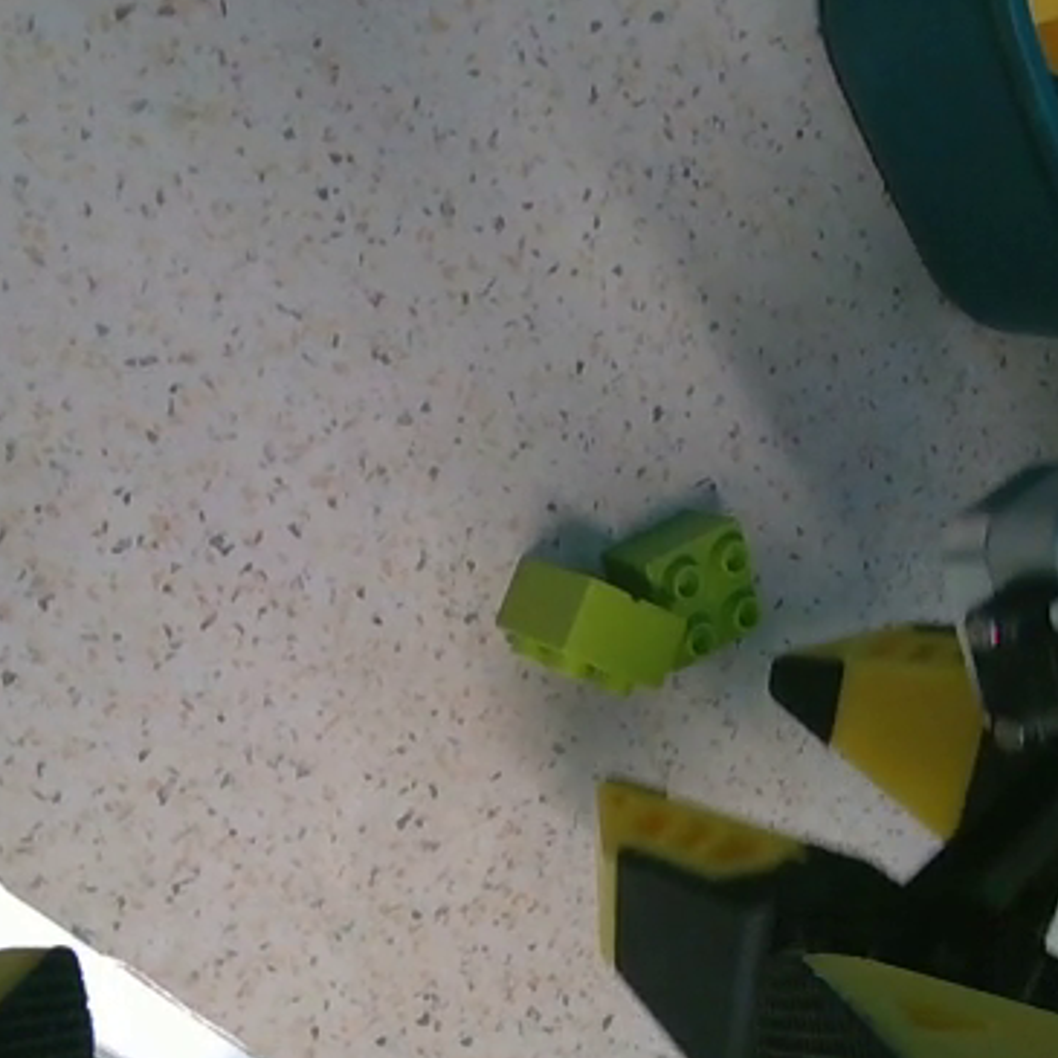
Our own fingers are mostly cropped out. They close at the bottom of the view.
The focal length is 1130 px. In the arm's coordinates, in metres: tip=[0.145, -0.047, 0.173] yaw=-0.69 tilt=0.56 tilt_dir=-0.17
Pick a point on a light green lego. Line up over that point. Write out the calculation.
Light green lego: at (572, 624)
Spot straight below the gripper: (53, 616)
Gap right in the picture ≈ 0.111 m
Gap up in the picture ≈ -0.007 m
Picture right, in the arm's axes = (cos(yaw), sin(yaw)) = (cos(-0.69), sin(-0.69)) = (0.771, -0.637)
Picture up, in the arm's axes = (-sin(yaw), cos(yaw)) = (0.637, 0.771)
Move = gap right · picture right + gap up · picture up = 0.111 · (0.771, -0.637) + (-0.007) · (0.637, 0.771) = (0.081, -0.076) m
Target = tip + move = (0.145, -0.047) + (0.081, -0.076) = (0.226, -0.123) m
Distance to move = √(0.081² + (-0.076)²) = 0.111 m
Lined up already (within 0.02 m)? 0.111 ≥ 0.02, so no
